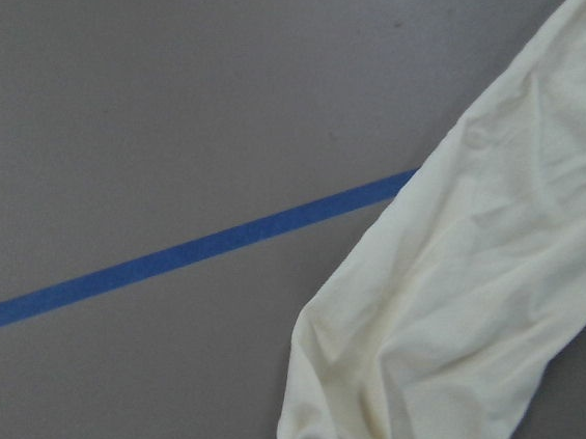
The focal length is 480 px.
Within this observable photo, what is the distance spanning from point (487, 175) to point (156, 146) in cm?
15.6

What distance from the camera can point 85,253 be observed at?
214 millimetres

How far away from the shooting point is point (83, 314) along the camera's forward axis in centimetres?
20.6

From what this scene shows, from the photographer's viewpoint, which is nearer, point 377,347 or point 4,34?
point 377,347

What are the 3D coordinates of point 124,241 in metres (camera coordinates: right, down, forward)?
(-0.075, 0.010, 0.216)

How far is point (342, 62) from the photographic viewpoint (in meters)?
0.245

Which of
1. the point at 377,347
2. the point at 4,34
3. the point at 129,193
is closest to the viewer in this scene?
the point at 377,347

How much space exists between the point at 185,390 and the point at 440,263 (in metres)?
0.120

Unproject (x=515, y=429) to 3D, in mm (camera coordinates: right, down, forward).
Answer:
(92, 86, 196)

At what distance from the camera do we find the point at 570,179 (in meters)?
0.224

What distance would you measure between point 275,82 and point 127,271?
4.52 inches

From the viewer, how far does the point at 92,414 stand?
19.5cm

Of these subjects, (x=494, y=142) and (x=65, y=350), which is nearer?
(x=65, y=350)

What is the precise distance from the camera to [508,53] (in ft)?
0.816

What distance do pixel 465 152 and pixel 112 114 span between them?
16.8cm

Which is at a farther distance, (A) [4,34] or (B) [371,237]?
(A) [4,34]

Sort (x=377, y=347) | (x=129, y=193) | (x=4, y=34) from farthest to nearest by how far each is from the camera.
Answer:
(x=4, y=34)
(x=129, y=193)
(x=377, y=347)

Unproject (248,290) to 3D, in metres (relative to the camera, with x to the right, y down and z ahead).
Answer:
(-0.019, 0.031, 0.211)

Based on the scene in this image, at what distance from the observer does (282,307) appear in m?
0.209

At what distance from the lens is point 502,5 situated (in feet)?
0.845

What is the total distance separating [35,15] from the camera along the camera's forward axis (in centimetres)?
25.1

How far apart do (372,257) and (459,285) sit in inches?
1.55

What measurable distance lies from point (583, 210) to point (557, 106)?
0.053 meters
